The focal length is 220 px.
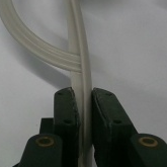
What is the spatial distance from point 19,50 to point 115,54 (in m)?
0.061

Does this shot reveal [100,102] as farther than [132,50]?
No

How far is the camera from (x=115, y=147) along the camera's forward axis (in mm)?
73

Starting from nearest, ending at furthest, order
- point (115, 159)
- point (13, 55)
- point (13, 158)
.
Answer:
1. point (115, 159)
2. point (13, 158)
3. point (13, 55)

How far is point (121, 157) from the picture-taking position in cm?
7.4

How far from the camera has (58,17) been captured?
14.6 centimetres

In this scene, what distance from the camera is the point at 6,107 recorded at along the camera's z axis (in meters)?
0.129

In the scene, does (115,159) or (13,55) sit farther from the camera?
(13,55)

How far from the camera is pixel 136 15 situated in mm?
141

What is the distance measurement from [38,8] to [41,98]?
2.51 inches

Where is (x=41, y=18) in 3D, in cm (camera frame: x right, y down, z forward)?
(-2.8, -4.3, 14.7)

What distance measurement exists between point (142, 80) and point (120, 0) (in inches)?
2.19

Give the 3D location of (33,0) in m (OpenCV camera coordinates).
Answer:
(-0.035, -0.058, 0.152)

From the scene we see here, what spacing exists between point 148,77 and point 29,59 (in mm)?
72

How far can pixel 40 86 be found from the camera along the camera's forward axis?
0.132m

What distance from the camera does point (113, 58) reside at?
0.439 feet

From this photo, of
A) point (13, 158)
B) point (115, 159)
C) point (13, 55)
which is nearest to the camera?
point (115, 159)

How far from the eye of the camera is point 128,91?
12.7 centimetres

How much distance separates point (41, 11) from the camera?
0.149m

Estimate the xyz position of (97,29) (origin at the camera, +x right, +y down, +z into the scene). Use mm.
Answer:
(8, -33, 141)

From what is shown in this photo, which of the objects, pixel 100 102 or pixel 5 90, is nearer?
pixel 100 102

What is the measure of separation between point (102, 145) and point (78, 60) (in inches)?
1.64

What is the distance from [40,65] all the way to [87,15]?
45mm
